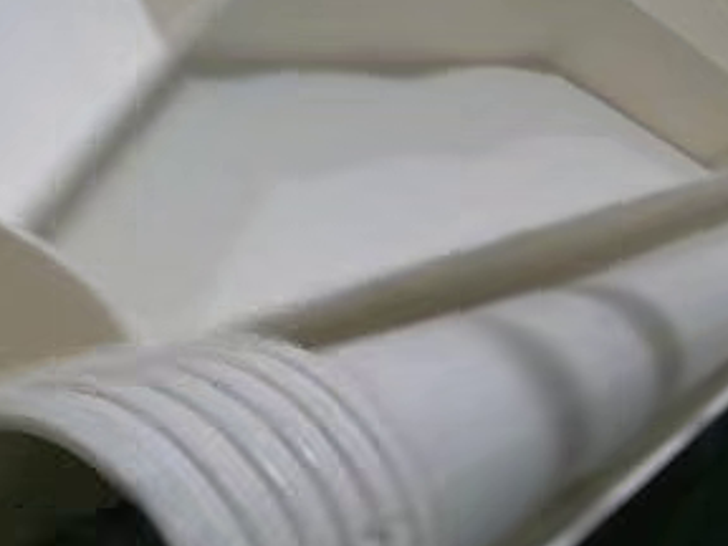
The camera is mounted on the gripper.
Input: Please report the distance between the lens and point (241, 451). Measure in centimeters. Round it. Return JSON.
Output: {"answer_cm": 8}
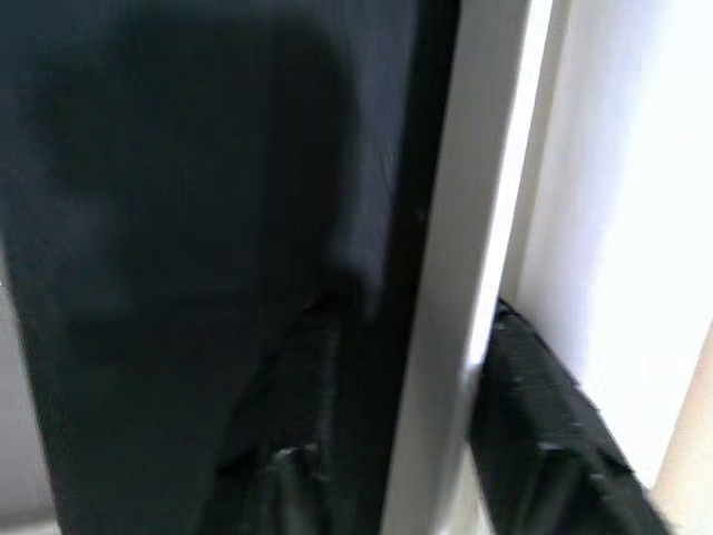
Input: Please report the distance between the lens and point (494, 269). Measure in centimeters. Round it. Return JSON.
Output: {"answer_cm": 8}
